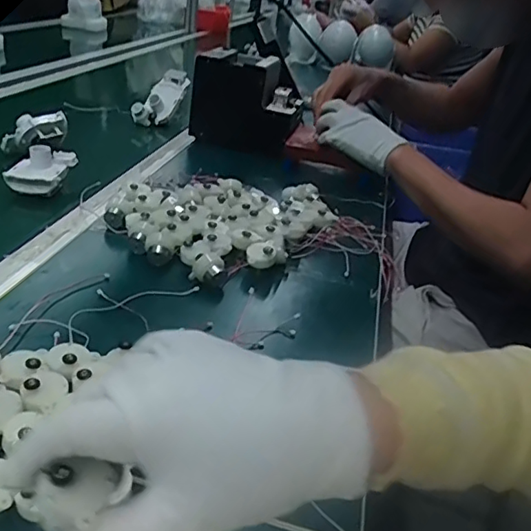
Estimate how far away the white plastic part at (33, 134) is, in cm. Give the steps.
Opposite edges: (0, 143), (67, 121)
Real size ~ 10.8 cm
Apparent size = sqrt((67 - 0)**2 + (143 - 121)**2) = 71 px
Focal length ~ 550 px
Distance = focal length * real size / apparent size = 550 * 10.8 / 71 = 83.7 cm
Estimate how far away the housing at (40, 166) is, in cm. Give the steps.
Opposite edges: (3, 171), (68, 171)
Real size ~ 8.8 cm
Apparent size = 68 - 3 = 65 px
Distance = focal length * real size / apparent size = 550 * 8.8 / 65 = 74.5 cm
